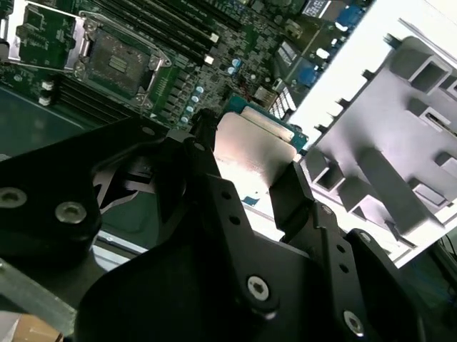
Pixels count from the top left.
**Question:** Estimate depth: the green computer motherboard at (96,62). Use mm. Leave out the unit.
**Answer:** 309

